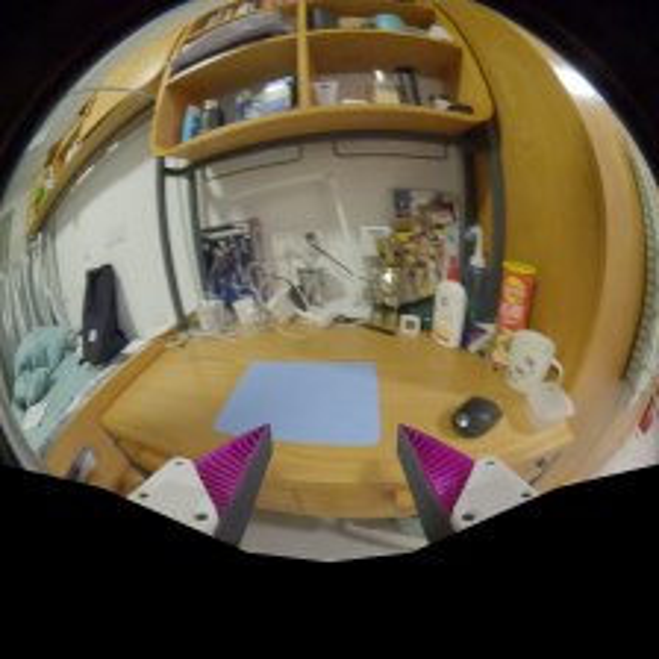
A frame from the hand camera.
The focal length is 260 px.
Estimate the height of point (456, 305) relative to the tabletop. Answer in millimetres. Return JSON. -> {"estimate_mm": 105}
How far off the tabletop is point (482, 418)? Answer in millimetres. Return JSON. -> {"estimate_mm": 36}
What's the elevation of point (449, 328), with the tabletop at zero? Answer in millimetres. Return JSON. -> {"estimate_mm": 50}
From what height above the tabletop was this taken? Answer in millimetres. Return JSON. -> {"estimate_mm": 287}
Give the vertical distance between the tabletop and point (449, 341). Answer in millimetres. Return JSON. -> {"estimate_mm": 20}
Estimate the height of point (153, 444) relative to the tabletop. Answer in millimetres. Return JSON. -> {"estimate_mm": 0}
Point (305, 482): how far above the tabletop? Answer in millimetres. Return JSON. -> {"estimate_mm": 0}
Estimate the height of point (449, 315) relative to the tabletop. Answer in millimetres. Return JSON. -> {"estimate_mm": 78}
